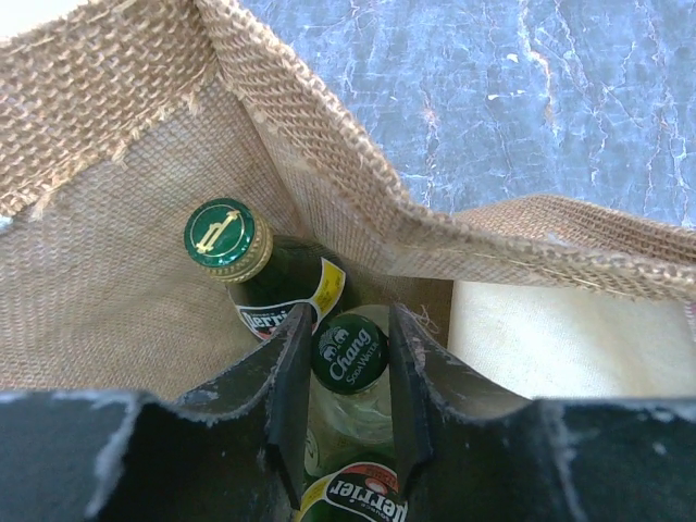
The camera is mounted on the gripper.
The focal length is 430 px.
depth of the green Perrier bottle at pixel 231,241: 131 mm
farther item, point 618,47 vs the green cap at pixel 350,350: Point 618,47
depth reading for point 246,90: 94 mm
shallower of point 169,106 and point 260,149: Point 169,106
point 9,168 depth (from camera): 85 mm
